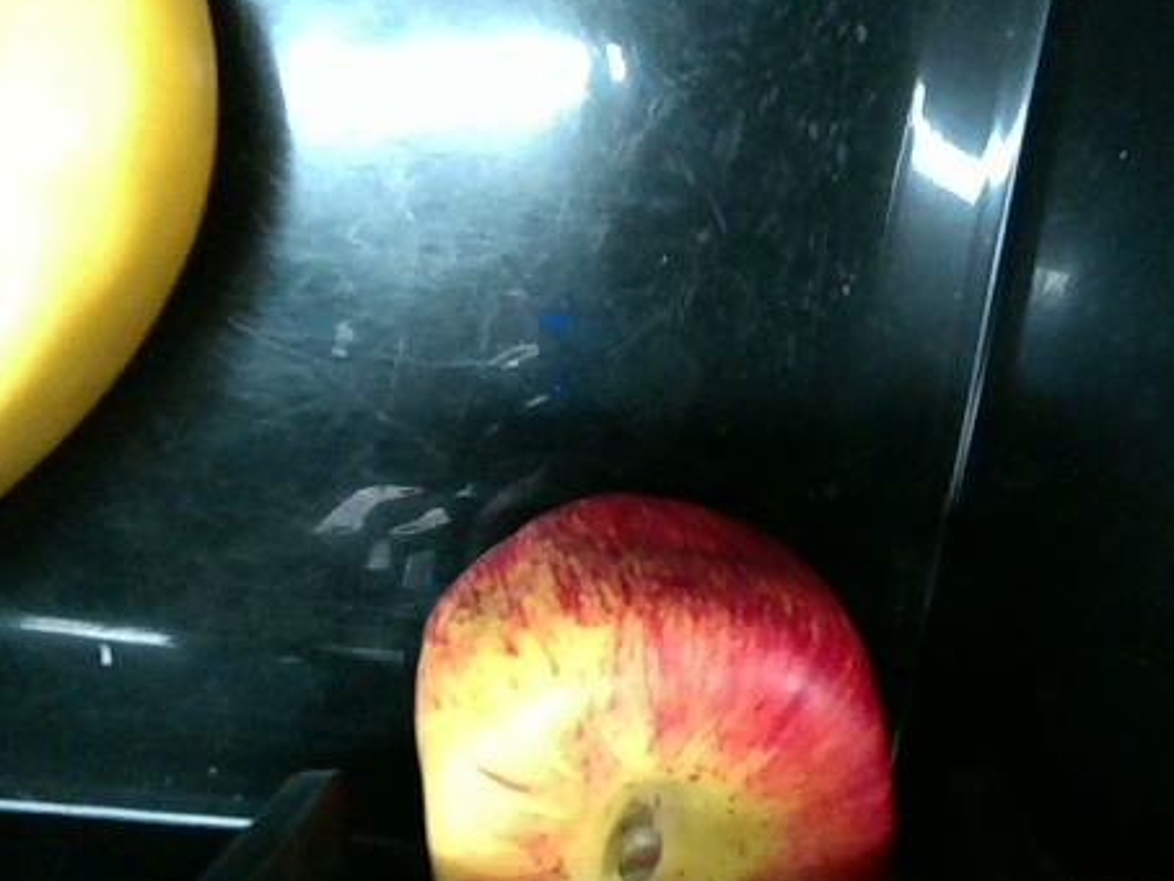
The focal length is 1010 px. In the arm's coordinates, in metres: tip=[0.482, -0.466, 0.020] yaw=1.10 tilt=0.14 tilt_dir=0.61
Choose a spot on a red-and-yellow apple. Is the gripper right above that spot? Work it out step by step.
Red-and-yellow apple: pixel (656, 773)
Spot straight below the gripper: (649, 789)
Error right in the picture ≈ -0.001 m
Error up in the picture ≈ 0.022 m
Picture right, in the arm's axes = (cos(yaw), sin(yaw)) = (cos(1.10), sin(1.10)) = (0.454, 0.891)
Picture up, in the arm's axes = (-sin(yaw), cos(yaw)) = (-0.891, 0.454)
Move = error right × picture right + error up × picture up = -0.001 × (0.454, 0.891) + 0.022 × (-0.891, 0.454) = (-0.020, 0.009) m
New position = tip + move = (0.482, -0.466) + (-0.020, 0.009) = (0.462, -0.457) m
Distance to move = √((-0.020)² + 0.009²) = 0.022 m
Lined up (within 0.02 m)? 0.022 ≥ 0.02, so no
